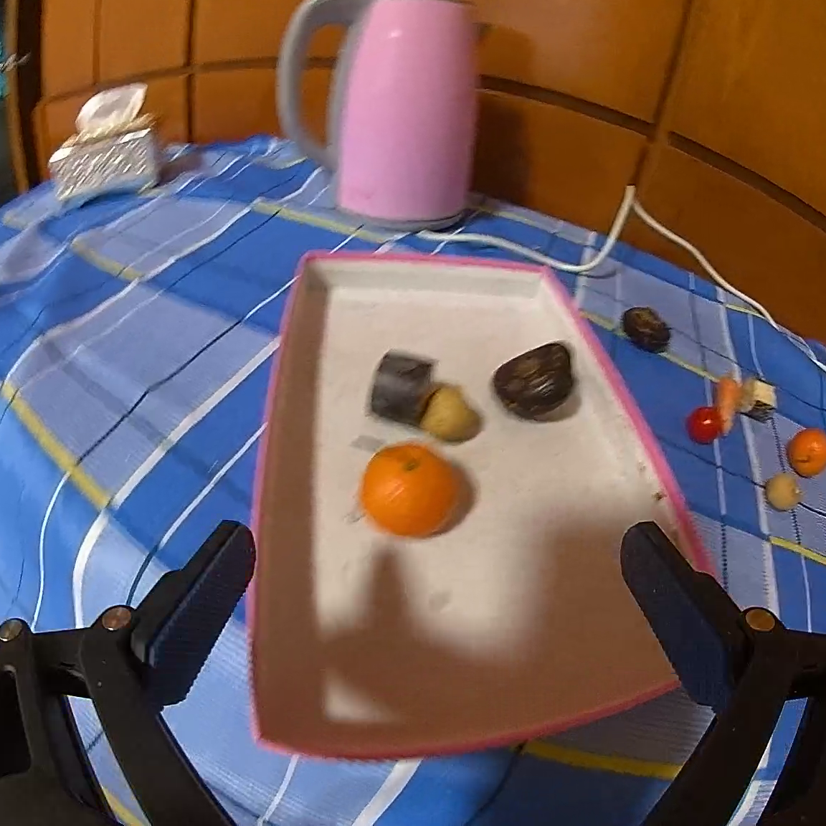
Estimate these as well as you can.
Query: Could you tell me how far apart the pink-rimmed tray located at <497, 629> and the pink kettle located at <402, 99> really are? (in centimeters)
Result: 39.1 cm
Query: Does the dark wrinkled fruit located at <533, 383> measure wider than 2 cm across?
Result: Yes
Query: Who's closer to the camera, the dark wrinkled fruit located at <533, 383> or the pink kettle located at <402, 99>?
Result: The dark wrinkled fruit
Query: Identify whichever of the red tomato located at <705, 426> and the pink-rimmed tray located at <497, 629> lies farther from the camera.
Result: The red tomato
